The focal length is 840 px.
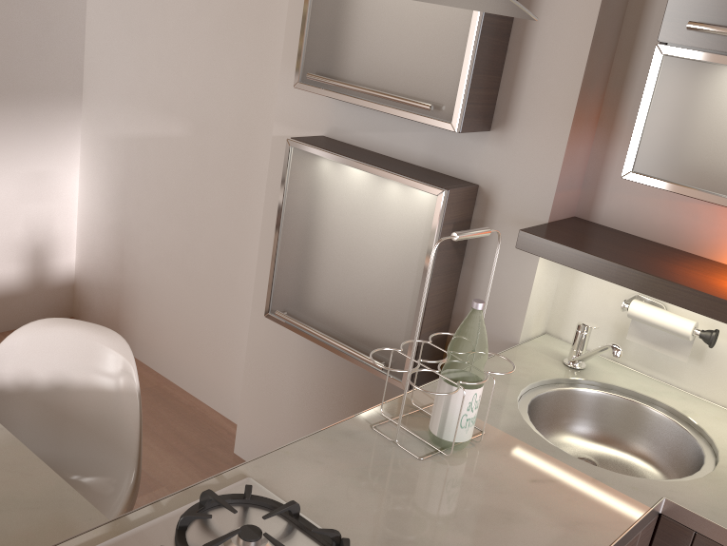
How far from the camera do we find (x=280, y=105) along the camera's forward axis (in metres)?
2.79

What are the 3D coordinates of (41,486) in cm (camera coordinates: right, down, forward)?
(-64, 42, 164)

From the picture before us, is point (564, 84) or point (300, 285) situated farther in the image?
point (300, 285)

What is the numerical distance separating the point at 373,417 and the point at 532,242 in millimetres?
620

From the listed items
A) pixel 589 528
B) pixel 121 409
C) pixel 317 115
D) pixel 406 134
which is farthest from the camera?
pixel 317 115

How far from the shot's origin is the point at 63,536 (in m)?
1.52

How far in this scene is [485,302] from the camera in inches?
70.7

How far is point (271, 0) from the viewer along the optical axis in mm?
2947

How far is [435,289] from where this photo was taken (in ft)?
7.74

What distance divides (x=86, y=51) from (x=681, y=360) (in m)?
2.83

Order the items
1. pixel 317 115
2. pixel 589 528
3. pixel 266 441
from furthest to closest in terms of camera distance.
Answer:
pixel 266 441, pixel 317 115, pixel 589 528

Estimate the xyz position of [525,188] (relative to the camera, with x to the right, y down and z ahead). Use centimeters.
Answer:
(43, -22, 226)

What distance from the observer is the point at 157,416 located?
11.2 feet

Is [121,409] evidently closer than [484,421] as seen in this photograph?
No

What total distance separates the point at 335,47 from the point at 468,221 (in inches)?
24.4

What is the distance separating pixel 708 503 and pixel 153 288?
257cm

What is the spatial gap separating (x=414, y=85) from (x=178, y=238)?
1.60 meters

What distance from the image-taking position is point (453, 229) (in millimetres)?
2324

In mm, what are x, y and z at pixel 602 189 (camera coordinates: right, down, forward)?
(639, -222, 2283)

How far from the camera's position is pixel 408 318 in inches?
93.8

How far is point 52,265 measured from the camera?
397 cm

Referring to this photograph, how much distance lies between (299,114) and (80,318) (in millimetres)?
1960
